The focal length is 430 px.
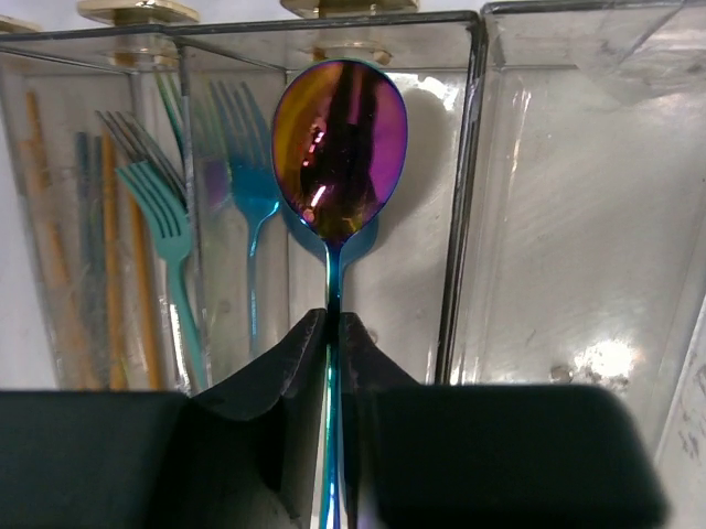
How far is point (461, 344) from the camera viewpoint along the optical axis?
17.5 centimetres

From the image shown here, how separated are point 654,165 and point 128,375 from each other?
0.272 m

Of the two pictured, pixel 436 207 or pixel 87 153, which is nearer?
pixel 436 207

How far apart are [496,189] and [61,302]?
25.1cm

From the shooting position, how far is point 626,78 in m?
0.130

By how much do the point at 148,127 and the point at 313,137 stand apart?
115mm

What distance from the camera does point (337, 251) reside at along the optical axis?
13.4 cm

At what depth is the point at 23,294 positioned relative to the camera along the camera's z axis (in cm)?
26.3

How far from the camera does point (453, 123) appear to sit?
0.152m

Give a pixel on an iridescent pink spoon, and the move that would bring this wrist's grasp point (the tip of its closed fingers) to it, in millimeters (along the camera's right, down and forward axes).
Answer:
[338, 149], offset (2, -52, -25)

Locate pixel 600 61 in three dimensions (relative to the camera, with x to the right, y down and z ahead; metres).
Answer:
(0.071, -0.059, 0.120)

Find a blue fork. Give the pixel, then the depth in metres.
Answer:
[248, 186], 0.175 metres

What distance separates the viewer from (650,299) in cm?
14.6

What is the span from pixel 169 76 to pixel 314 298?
0.114m

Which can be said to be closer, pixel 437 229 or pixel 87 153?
pixel 437 229

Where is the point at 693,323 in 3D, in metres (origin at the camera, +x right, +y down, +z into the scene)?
(0.117, 0.018, 0.144)

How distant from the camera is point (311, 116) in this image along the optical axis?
0.122m

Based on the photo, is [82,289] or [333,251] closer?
[333,251]

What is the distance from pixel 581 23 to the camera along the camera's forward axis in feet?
0.289

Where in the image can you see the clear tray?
(479,200)
